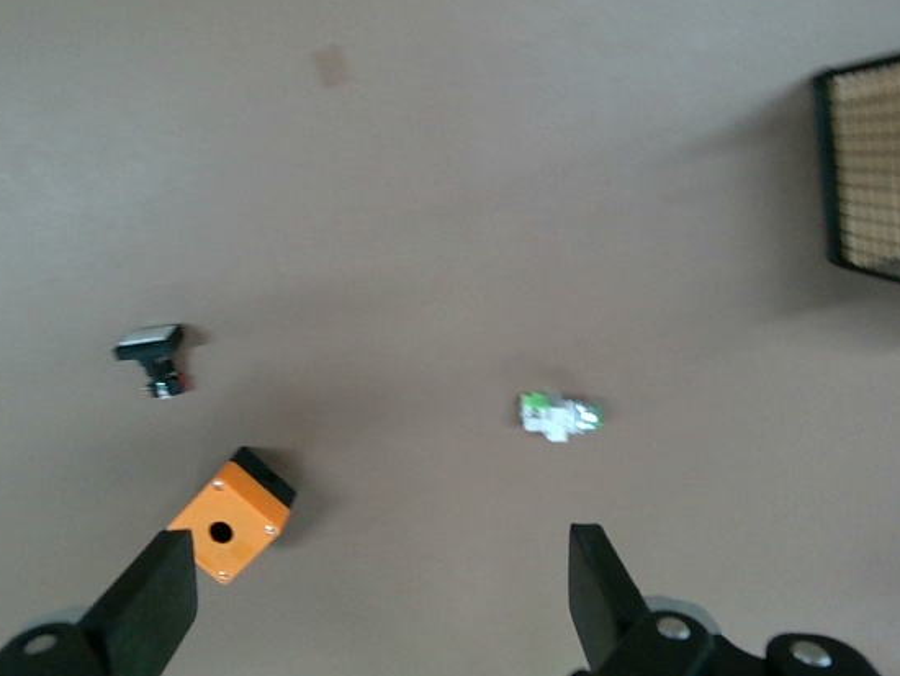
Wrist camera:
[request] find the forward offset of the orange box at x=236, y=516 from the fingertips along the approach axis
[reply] 35.9 cm.
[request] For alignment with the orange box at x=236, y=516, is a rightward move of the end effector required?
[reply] No.
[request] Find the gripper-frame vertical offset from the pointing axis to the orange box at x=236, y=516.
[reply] 15.2 cm down.
